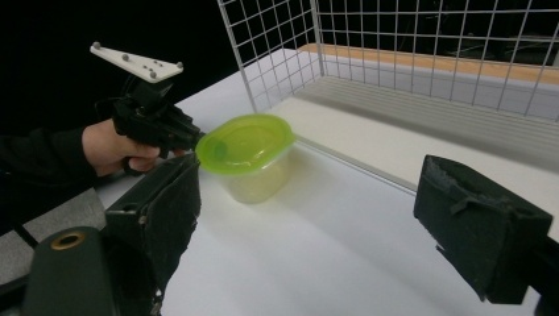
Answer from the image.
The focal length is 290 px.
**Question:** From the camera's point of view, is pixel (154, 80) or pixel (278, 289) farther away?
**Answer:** Pixel (154, 80)

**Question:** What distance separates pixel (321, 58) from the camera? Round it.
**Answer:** 19 in

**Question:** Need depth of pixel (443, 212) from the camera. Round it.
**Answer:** 3 in

